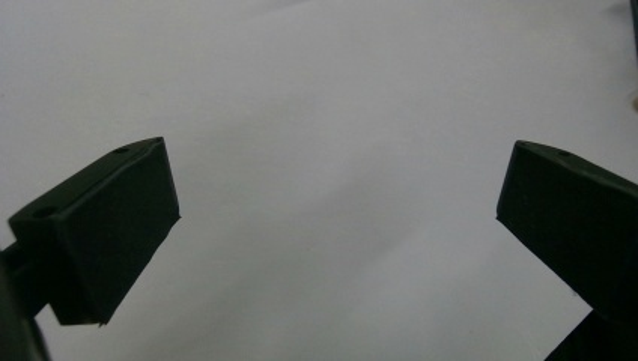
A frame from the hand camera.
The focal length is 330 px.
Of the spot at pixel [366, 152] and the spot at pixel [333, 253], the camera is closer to the spot at pixel [333, 253].
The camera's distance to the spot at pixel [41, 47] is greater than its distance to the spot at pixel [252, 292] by 5.4 centimetres.
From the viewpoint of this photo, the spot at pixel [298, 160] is 18.6 centimetres away.
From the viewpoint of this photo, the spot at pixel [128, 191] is 7.0 centimetres away.
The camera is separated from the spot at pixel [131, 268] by 7.2 centimetres.
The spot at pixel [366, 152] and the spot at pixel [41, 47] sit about 21.3 centimetres from each other.
